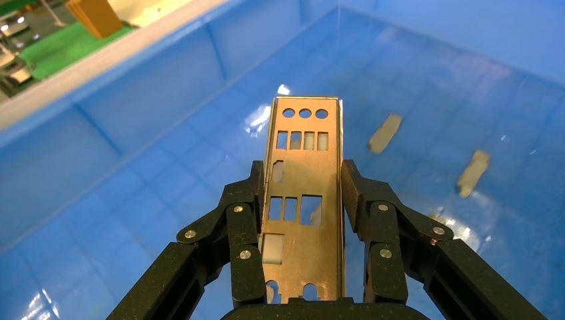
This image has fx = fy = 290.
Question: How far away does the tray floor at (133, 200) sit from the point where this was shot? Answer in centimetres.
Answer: About 22.7 centimetres

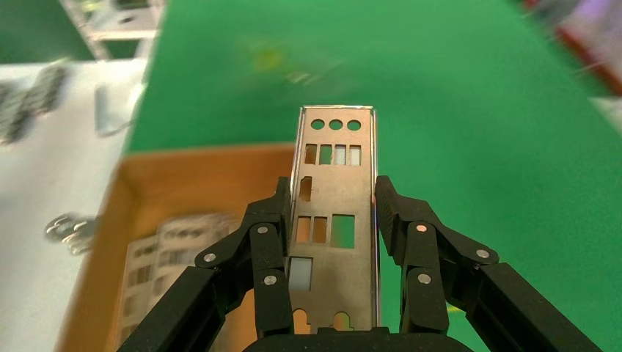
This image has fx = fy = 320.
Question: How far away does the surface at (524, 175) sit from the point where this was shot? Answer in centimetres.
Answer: About 34.9 centimetres

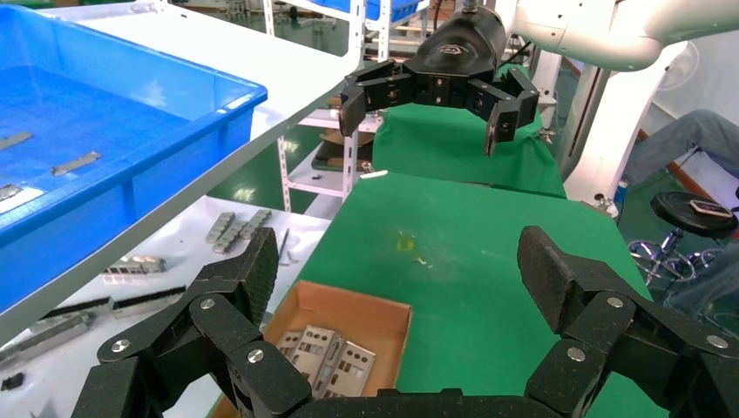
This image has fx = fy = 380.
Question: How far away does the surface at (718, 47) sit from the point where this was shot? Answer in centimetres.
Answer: About 247.7 centimetres

